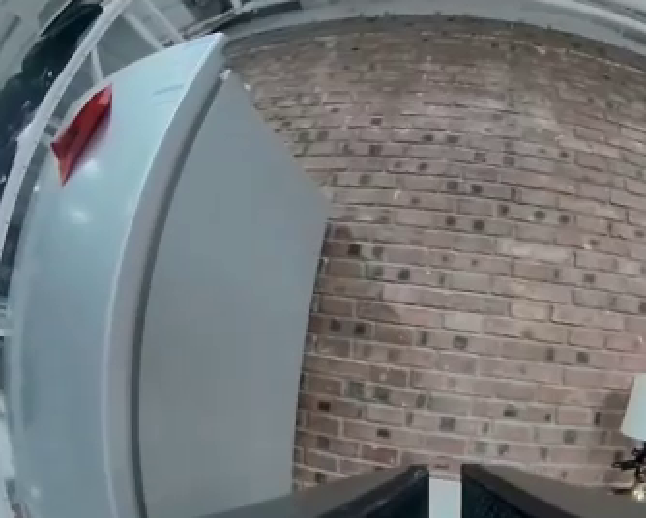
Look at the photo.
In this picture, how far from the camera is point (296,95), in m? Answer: approx. 1.206 m
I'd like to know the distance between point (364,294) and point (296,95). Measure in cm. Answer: approx. 87.8 cm
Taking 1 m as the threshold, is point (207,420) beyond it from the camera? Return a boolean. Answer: false
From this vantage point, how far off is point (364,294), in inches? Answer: approx. 33.7 in
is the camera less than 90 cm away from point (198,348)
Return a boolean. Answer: true
